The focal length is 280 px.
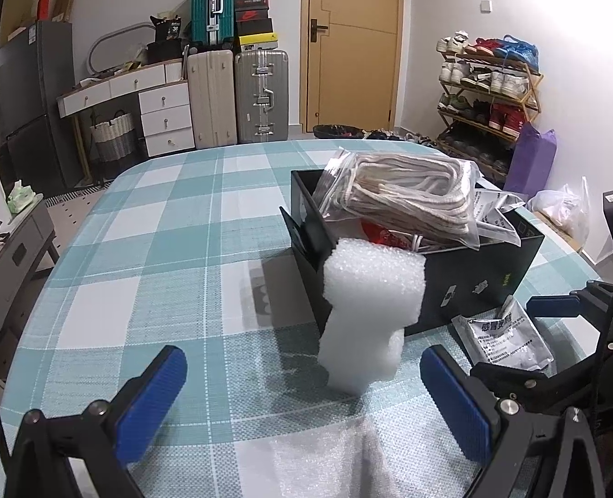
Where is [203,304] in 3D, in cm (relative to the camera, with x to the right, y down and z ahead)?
(-7.7, 4.1, 19.7)

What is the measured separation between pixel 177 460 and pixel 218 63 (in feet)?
6.21

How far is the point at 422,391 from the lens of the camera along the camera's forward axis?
0.469ft

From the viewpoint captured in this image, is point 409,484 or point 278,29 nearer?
point 409,484

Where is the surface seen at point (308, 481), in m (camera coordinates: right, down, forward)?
(0.001, 0.114, 0.102)

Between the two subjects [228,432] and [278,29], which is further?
[278,29]

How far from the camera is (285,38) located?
1774mm

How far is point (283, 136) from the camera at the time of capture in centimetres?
183.4

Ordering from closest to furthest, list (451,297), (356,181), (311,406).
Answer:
1. (311,406)
2. (451,297)
3. (356,181)

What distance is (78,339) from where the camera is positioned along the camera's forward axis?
0.16m

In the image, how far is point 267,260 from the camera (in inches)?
9.50

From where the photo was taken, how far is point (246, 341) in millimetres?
172

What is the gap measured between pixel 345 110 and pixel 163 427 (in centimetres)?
259.8

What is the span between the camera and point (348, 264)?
0.313 ft

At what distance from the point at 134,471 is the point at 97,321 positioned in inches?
4.96

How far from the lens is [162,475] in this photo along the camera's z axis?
9.4 cm

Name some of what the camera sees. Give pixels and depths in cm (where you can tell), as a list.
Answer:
- black box (478, 276): 15.7 cm
- shoe rack (488, 96)

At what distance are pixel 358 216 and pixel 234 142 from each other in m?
1.82
